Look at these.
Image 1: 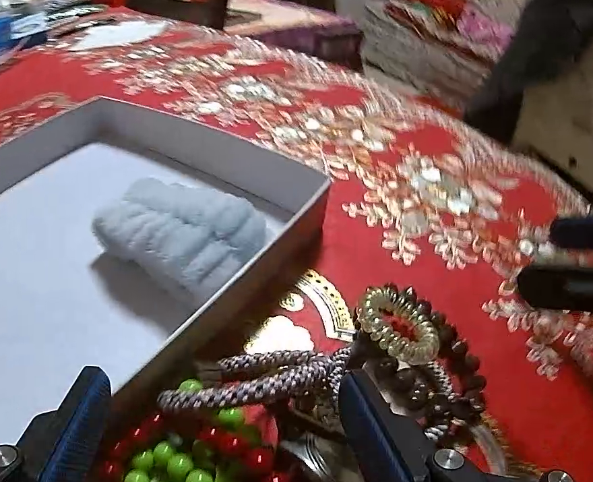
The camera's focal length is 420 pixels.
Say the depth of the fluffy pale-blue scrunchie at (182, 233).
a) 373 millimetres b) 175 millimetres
b)

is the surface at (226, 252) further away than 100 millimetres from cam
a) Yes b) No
a)

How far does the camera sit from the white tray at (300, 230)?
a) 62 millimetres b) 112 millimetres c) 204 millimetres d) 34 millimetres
c)

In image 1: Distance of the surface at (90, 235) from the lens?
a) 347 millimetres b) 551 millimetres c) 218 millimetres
c)

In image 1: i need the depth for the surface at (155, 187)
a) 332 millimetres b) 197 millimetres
b)

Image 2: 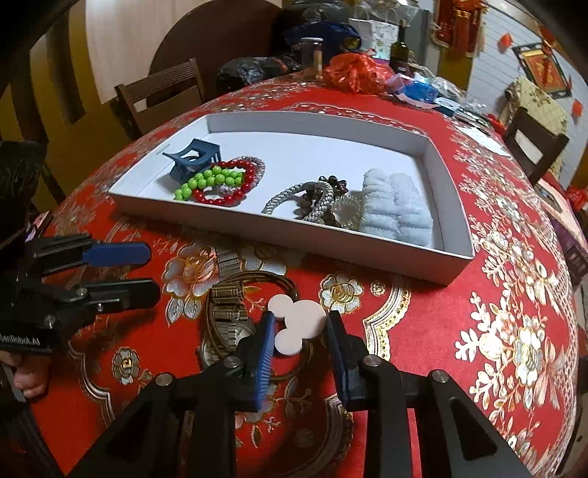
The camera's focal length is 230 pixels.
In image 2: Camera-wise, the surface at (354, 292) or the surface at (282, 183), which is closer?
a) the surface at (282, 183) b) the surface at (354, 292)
b)

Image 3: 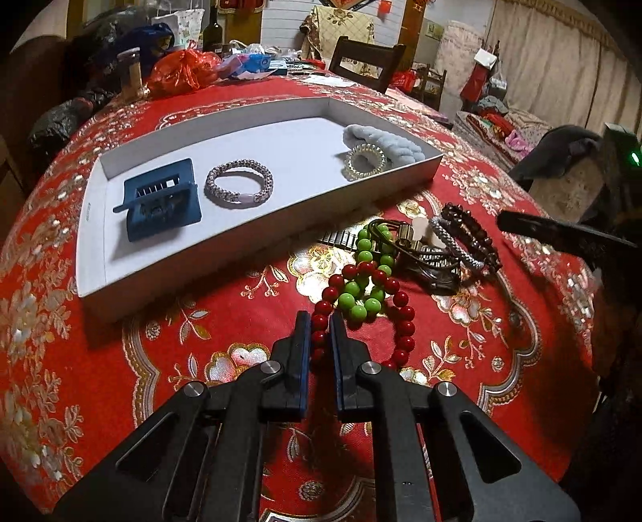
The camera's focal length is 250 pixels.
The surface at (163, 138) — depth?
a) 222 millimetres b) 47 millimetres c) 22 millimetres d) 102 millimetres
a)

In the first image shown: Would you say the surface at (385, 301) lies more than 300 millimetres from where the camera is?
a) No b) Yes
a)

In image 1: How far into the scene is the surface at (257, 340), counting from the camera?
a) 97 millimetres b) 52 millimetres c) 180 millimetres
c)

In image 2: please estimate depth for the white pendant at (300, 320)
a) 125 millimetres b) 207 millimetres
a)

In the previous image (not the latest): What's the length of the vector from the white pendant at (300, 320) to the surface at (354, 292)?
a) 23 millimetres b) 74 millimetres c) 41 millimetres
c)

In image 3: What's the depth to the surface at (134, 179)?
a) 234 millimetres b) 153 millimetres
b)

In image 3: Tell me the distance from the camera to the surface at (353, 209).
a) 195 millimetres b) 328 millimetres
a)

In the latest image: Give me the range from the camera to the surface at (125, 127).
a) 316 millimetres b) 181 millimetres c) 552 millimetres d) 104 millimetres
a)

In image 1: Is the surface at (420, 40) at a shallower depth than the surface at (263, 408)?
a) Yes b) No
b)

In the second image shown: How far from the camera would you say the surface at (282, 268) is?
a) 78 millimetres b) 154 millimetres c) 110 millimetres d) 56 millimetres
b)

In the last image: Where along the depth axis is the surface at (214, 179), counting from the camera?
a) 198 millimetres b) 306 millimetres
a)

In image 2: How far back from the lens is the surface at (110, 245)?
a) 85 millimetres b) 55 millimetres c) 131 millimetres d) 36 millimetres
c)

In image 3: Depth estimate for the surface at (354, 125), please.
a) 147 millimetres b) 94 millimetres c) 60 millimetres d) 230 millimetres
d)

